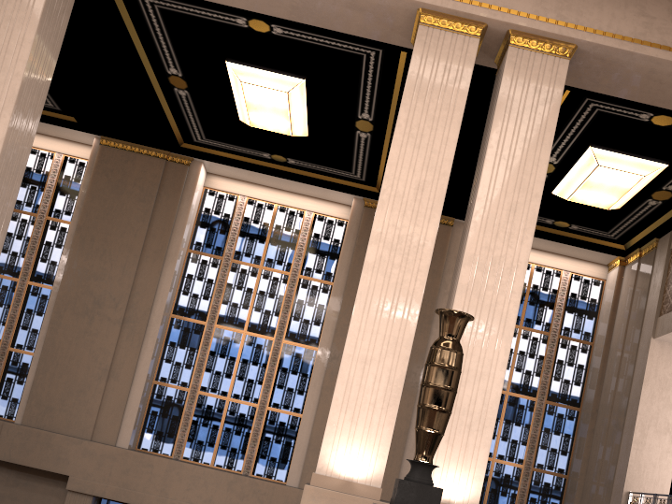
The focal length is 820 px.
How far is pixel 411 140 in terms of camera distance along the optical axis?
9260 mm

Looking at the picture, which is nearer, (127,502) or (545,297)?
(127,502)

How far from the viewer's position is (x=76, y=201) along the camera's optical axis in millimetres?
16719

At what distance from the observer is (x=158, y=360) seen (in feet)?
52.2

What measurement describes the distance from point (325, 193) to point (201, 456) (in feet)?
18.5

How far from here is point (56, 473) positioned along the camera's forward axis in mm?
15013

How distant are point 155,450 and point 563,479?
7887 millimetres

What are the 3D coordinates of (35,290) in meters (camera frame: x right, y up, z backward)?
(-5.86, -0.76, -16.26)

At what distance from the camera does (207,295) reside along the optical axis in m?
16.3

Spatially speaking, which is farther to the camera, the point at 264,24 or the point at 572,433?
the point at 572,433

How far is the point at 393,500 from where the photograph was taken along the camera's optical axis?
22.6 ft

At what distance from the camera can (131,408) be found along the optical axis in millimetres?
15118

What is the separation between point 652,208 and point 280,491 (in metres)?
8.00

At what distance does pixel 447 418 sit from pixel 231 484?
8223 millimetres

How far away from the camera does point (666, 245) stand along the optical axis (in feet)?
46.1

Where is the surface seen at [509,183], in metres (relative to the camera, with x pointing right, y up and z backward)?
(1.90, 0.74, -9.15)

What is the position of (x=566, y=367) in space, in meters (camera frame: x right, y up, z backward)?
(4.56, -2.25, -16.01)

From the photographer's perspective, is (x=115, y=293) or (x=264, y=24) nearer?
(x=264, y=24)

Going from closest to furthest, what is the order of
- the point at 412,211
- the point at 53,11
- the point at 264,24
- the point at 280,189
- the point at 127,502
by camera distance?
1. the point at 412,211
2. the point at 53,11
3. the point at 264,24
4. the point at 127,502
5. the point at 280,189

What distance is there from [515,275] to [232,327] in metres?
8.34

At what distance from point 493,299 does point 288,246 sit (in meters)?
8.20

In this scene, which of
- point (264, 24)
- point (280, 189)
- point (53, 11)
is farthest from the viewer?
point (280, 189)

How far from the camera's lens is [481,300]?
8.81 m
